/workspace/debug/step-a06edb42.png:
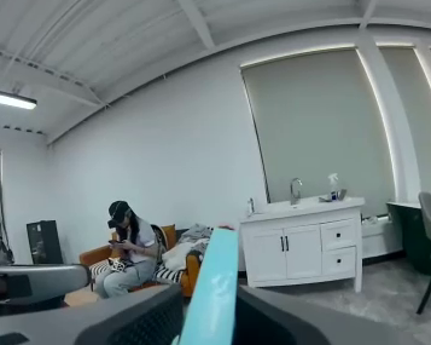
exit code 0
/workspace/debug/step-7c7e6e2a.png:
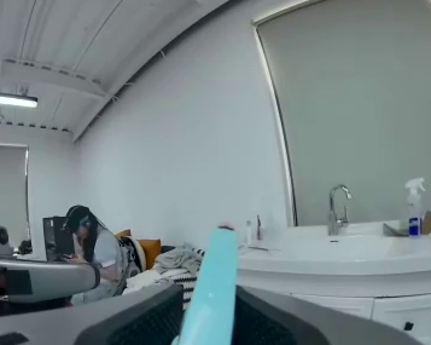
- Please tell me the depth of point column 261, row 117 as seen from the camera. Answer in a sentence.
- The depth of point column 261, row 117 is 4.0 feet.
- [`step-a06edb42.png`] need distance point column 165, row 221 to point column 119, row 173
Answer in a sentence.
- Measured in 3D, the distance from point column 165, row 221 to point column 119, row 173 is 3.6 feet.
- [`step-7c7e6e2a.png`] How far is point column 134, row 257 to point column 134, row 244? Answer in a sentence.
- The Euclidean distance from point column 134, row 257 to point column 134, row 244 measures 0.3 feet.
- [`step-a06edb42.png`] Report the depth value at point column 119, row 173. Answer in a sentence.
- The depth at point column 119, row 173 is 8.5 feet.
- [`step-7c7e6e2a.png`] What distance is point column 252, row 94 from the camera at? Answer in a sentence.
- Point column 252, row 94 appears at a camera distance of 4.2 feet.
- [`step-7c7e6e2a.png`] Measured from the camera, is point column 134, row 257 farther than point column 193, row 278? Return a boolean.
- True
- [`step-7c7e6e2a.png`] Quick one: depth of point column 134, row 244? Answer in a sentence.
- Relative to the camera, point column 134, row 244 sits at a depth of 4.5 feet.
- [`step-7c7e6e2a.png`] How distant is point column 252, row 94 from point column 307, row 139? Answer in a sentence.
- In the real scene, point column 307, row 139 and point column 252, row 94 are separated by 1.6 feet, point to point.
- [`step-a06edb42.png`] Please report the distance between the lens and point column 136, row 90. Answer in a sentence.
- The range from the camera to point column 136, row 90 is 8.6 feet.
